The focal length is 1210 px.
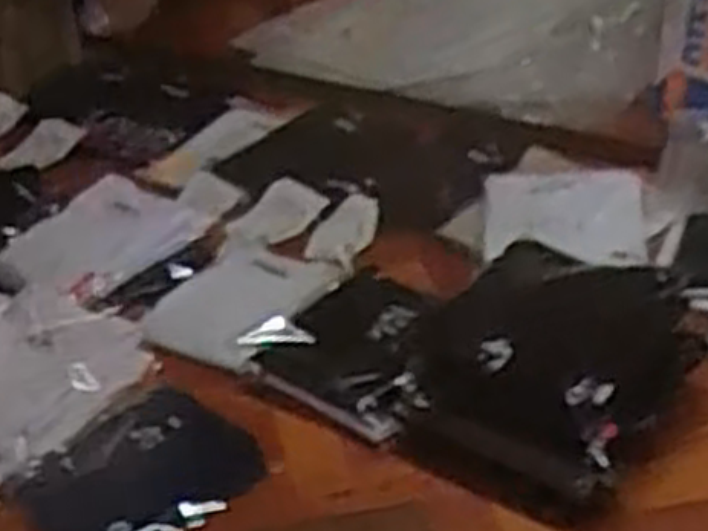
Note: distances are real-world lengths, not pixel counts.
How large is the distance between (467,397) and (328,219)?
64.6 centimetres

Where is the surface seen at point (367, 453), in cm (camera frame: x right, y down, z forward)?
(1.4, 23.9, 154.1)

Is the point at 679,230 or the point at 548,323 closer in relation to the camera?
the point at 548,323

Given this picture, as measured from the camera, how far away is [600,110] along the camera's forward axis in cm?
237.8

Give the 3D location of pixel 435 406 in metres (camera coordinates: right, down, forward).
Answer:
(0.097, 0.175, 1.516)

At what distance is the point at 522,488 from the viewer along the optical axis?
4.794ft

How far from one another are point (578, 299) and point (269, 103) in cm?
109.7

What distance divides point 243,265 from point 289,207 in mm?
222

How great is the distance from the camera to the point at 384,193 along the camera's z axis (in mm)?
2261

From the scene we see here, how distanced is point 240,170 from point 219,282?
0.515m

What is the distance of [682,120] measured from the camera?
7.478 feet

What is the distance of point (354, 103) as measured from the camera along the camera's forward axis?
2290 mm

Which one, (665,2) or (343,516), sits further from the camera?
(665,2)

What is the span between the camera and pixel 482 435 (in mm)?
1488

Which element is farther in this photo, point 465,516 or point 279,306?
point 279,306

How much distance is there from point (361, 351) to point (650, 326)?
37.0 cm

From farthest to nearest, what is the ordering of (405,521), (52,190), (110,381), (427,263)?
(52,190) → (427,263) → (110,381) → (405,521)

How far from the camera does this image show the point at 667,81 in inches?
88.71

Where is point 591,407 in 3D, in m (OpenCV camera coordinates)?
(0.266, 0.163, 1.409)

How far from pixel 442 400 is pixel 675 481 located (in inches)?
11.35

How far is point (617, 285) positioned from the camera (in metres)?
1.584

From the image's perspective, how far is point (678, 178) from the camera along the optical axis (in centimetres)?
222.7

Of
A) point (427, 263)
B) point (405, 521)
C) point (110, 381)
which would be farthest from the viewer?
point (427, 263)
